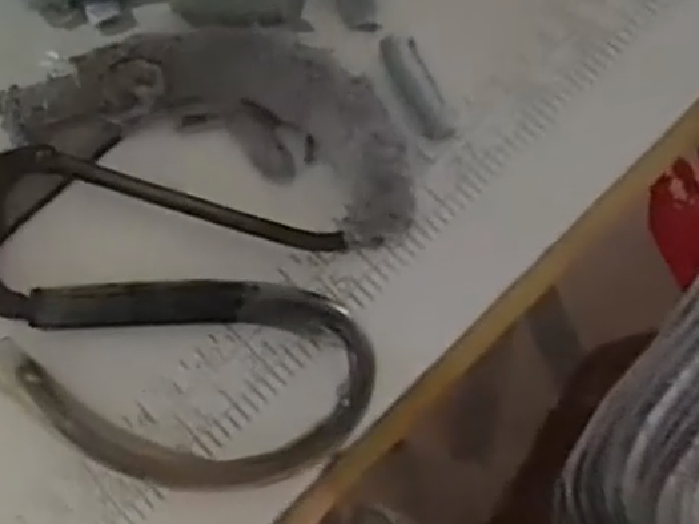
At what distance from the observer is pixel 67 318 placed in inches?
8.51

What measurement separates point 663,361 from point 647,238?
510 millimetres

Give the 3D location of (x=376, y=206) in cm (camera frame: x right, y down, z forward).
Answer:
(0.6, -1.4, 22.7)

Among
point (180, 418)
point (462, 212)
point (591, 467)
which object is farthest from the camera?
point (591, 467)

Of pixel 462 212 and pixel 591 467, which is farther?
pixel 591 467

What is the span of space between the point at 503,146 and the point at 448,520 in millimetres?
748

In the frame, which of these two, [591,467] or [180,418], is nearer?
[180,418]

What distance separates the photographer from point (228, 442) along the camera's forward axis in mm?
225

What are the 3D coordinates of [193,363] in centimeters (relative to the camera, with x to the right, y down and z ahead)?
(-4.0, 2.6, 22.8)

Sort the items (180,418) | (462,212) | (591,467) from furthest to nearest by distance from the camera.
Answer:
(591,467) → (462,212) → (180,418)

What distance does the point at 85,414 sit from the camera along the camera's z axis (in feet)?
0.709

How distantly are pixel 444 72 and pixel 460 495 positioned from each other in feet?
2.489

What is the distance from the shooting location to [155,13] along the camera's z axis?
9.71 inches

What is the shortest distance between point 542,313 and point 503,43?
760 mm

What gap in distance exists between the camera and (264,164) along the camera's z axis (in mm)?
237

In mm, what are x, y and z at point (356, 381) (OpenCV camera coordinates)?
(1, 29, 223)

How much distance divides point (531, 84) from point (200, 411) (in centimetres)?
12.7

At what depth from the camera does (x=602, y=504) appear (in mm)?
548

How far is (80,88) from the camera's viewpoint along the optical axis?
0.221 m

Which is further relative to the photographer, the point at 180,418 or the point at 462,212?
the point at 462,212

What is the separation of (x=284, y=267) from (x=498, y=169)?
0.211ft

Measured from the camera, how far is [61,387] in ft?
0.710

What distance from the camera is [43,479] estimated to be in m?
0.216
